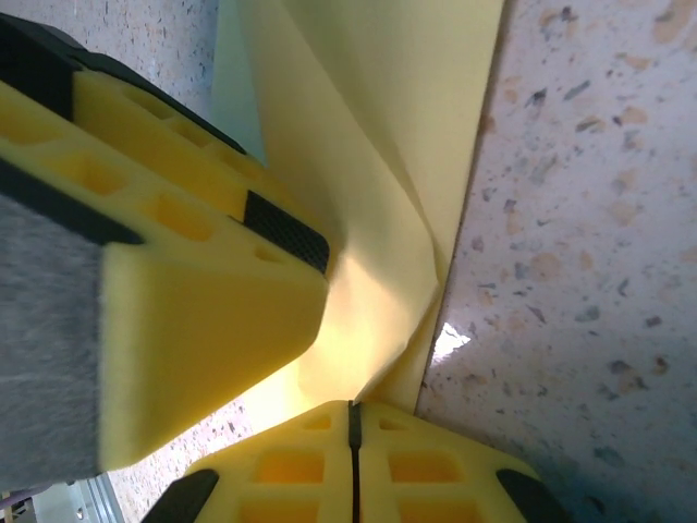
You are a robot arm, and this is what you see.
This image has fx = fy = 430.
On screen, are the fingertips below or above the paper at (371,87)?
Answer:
Below
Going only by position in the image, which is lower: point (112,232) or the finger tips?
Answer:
The finger tips
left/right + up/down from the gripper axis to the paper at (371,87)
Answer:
Right 0.3 centimetres and up 6.6 centimetres
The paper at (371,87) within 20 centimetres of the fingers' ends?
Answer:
Yes
